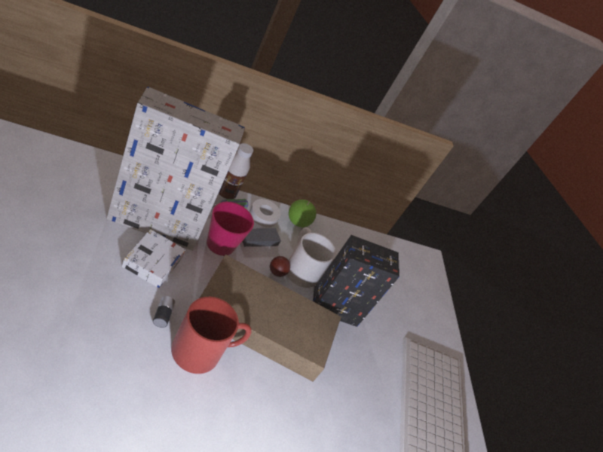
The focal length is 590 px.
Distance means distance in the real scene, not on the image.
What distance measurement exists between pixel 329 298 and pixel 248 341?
0.618 feet

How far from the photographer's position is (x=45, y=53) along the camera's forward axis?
1.394 metres

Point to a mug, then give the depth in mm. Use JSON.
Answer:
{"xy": [307, 266], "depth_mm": 1179}

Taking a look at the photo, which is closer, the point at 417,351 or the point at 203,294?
the point at 203,294

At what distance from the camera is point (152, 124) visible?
3.197 ft

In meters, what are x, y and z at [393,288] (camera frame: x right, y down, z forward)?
(0.207, 0.139, 1.330)

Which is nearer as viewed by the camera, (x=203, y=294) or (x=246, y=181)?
(x=203, y=294)

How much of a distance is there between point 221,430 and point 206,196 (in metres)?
0.401

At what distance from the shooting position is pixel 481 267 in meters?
2.852

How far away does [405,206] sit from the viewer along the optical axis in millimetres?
1758

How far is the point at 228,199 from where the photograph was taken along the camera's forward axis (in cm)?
128.5

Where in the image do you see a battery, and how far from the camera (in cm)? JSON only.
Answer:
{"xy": [163, 312], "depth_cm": 101.9}

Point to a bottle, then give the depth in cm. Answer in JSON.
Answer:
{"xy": [236, 173], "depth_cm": 123.3}

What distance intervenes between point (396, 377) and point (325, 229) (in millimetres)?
379

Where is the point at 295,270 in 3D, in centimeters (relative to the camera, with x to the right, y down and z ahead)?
(-1.1, 9.1, 120.1)

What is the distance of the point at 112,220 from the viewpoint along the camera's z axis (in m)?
1.136

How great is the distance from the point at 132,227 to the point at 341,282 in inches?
16.33

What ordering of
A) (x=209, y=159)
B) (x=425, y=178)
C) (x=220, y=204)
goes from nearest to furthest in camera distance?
(x=209, y=159) → (x=220, y=204) → (x=425, y=178)

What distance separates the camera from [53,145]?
1207mm

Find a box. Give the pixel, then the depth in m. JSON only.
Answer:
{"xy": [276, 318], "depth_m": 1.077}

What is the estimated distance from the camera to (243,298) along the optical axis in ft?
3.531
